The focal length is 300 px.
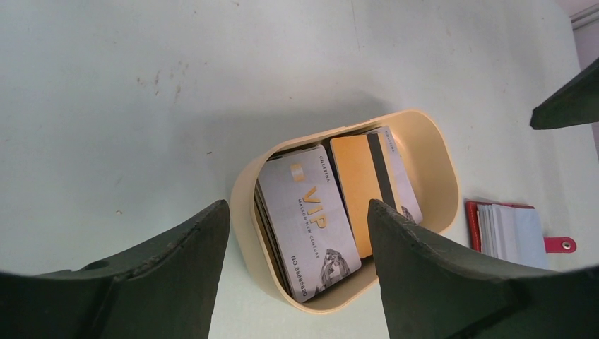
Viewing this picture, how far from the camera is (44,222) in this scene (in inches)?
5.74

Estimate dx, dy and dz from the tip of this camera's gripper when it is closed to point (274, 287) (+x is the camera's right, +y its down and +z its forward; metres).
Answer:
(-0.012, 0.044, 0.010)

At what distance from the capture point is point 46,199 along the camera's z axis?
14.8cm

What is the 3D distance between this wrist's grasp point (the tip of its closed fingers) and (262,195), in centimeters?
3.6

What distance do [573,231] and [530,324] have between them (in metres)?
0.59

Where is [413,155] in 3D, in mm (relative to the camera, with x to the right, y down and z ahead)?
(105, -15, 283)

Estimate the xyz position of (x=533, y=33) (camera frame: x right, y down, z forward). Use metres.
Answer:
(0.428, -0.252, 0.552)

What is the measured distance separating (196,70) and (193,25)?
0.03m

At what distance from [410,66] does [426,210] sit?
16.0 cm

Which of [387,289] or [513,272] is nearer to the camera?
[513,272]

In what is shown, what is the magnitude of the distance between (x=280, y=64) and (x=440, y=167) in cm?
16.3

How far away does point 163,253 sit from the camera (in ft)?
0.27

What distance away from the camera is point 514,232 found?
35.5 centimetres

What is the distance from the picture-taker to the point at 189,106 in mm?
193

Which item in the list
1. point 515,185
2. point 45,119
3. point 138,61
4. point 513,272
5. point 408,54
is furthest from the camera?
point 515,185

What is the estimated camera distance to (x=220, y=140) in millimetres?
200

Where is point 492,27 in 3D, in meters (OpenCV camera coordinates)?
(0.294, -0.220, 0.461)

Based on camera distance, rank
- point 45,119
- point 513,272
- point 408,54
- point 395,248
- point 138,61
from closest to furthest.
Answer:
point 513,272 → point 395,248 → point 45,119 → point 138,61 → point 408,54

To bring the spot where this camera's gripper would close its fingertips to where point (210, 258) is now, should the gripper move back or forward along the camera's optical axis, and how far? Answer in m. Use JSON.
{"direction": "back", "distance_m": 0.031}

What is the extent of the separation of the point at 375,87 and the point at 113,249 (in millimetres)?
247

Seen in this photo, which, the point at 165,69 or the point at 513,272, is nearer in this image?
the point at 513,272

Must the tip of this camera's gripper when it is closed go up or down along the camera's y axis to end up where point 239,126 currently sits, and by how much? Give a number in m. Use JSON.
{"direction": "up", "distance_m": 0.048}

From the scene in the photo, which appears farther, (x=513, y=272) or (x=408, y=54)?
(x=408, y=54)

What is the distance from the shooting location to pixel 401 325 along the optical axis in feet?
0.33

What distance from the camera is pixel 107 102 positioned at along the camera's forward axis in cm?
16.9

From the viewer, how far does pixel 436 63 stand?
35.8 centimetres

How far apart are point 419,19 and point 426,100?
0.10m
